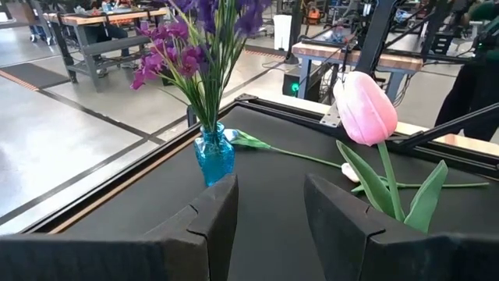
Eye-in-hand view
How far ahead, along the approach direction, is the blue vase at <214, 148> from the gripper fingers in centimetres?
About 35 centimeters

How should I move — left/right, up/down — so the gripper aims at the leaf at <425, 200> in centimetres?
Right by 10 centimeters, down by 3 centimeters

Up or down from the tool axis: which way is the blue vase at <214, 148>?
Down

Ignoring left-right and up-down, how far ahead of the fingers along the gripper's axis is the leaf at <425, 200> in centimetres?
About 4 centimeters

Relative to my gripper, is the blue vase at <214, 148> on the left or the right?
Left

